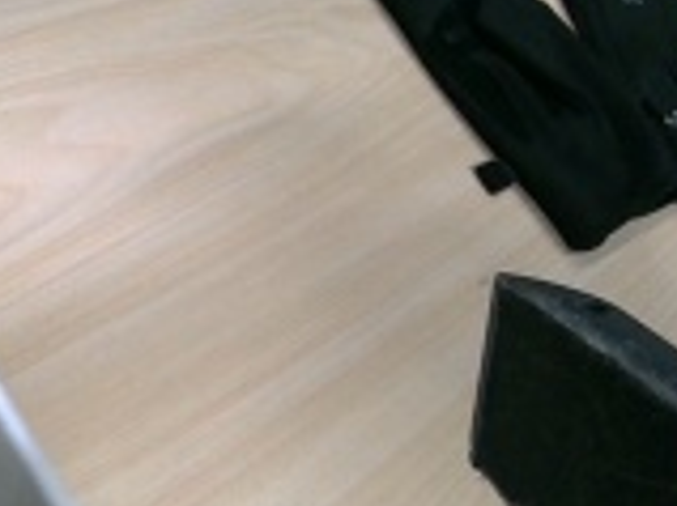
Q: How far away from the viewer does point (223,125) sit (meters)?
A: I'd estimate 0.331 meters.
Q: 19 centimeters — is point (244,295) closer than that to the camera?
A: no
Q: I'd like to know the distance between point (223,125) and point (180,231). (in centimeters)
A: Roughly 5.2 centimeters in a straight line.
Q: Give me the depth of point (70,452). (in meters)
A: I'd estimate 0.241 meters.
